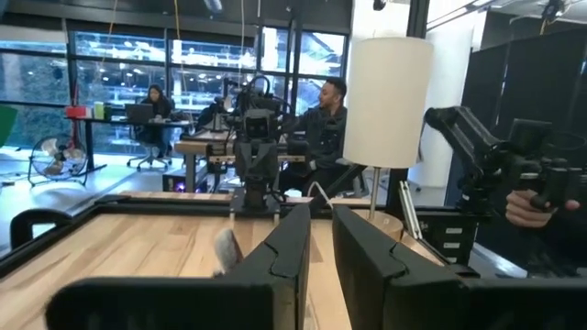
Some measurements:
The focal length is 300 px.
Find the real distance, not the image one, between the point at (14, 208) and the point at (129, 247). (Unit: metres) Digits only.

3.20

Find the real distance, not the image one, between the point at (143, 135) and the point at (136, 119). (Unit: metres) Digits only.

0.35

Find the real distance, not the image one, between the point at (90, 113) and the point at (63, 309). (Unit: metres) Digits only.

4.67

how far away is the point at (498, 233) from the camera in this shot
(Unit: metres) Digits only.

2.55

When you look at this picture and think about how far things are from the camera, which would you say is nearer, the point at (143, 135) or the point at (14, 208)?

point at (14, 208)

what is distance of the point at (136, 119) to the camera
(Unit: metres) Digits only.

3.83

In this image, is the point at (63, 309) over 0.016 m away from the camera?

yes

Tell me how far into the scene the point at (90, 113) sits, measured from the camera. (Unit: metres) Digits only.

3.82

